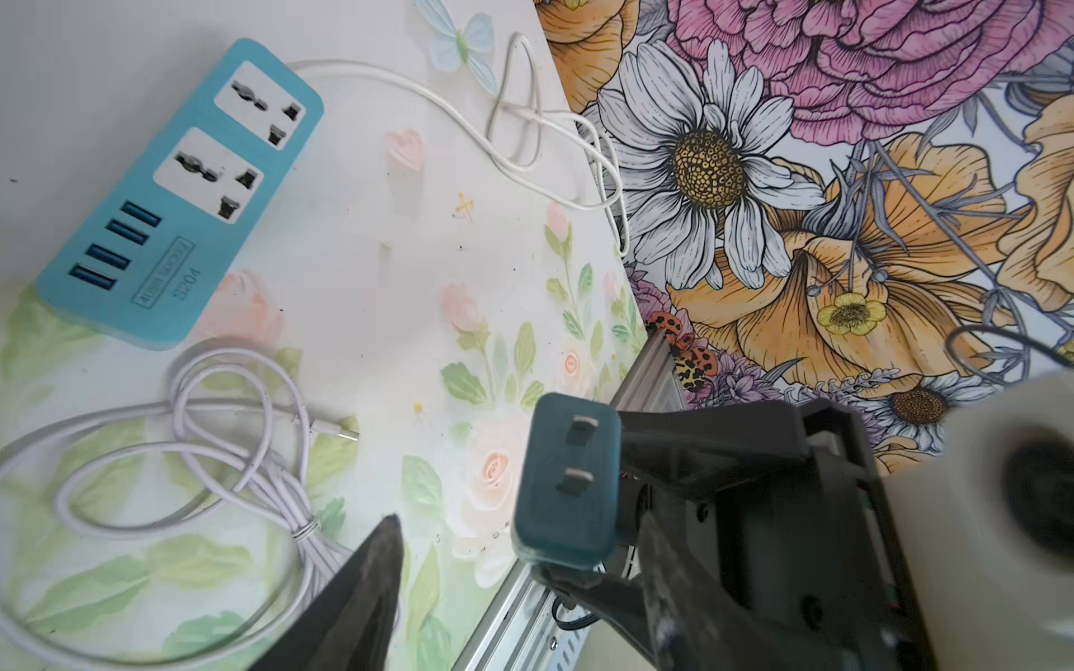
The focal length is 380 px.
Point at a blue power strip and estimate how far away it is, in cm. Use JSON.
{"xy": [132, 278], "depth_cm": 16.5}
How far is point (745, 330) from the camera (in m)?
0.578
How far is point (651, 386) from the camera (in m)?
0.592
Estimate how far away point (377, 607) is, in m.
0.070
